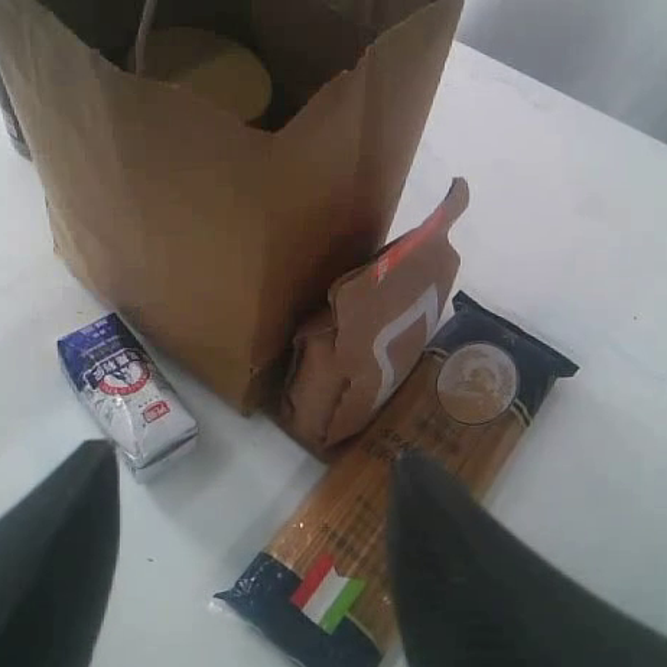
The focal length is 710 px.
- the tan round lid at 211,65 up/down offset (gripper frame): up by 0.06 meters
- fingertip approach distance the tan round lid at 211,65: 0.38 meters
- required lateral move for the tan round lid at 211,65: left
